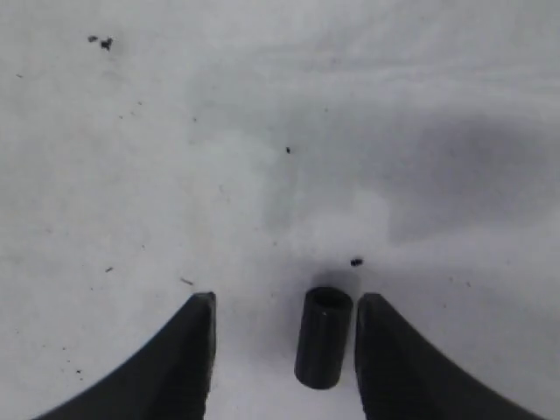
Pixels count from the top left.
Query: What depth would a depth sensor at the camera report for pixel [94, 23] (centimetres)? A rough figure will do.
Result: ~14cm
Query: What depth would a depth sensor at the camera report for pixel [210, 48] (centimetres)? A rough figure will do.
Result: ~14cm
Query: What depth would a depth sensor at the camera report for pixel [268, 240] (centimetres)? A rough figure will do.
Result: ~16cm
Query: What depth would a depth sensor at the camera report for pixel [287, 206] (centimetres)? A rough figure will do.
Result: ~16cm
Query: What depth would a depth sensor at the camera report for pixel [251, 236] (centimetres)? A rough figure will do.
Result: ~16cm
Query: What depth would a depth sensor at the camera report for pixel [87, 128] (centimetres)? A rough figure will do.
Result: ~15cm
Query: Work out how far pixel [374, 207] is from the camera's viewpoint. Answer in centimetres. A rough figure will do.
Result: ~16cm
